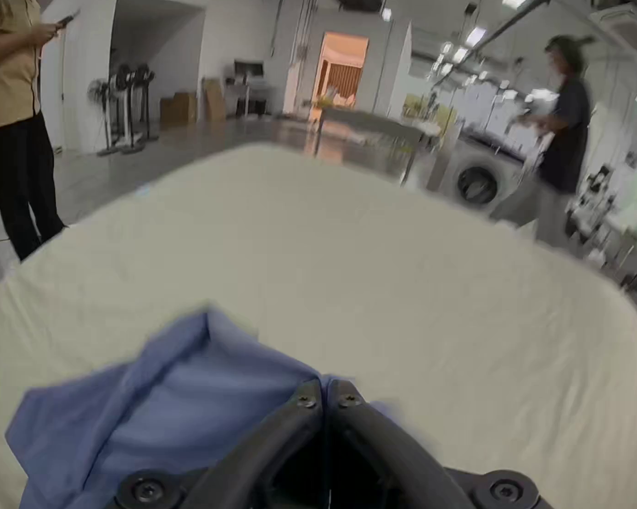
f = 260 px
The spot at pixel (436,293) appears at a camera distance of 42 centimetres.
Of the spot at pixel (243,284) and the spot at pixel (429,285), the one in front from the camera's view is the spot at pixel (243,284).
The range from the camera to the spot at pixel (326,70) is 574 centimetres.
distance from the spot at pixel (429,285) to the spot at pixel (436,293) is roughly 2 centimetres
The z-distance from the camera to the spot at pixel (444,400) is 26 centimetres.
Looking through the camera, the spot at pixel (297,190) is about 66 centimetres away.
